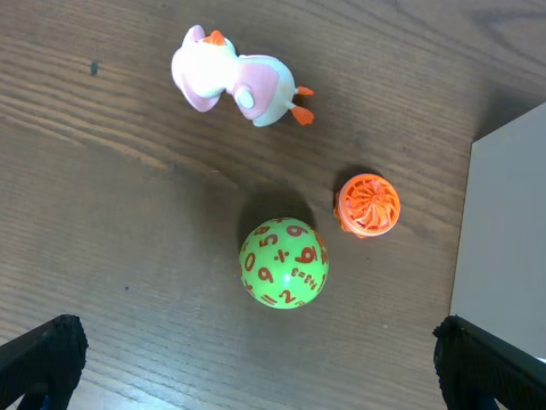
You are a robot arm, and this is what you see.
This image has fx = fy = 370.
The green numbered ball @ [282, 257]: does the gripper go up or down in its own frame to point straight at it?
down

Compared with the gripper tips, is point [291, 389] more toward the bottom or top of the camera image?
bottom

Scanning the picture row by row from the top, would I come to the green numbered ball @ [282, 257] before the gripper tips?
yes

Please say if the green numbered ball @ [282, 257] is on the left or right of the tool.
right

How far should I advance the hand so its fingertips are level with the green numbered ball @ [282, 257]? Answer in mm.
roughly 135 millimeters

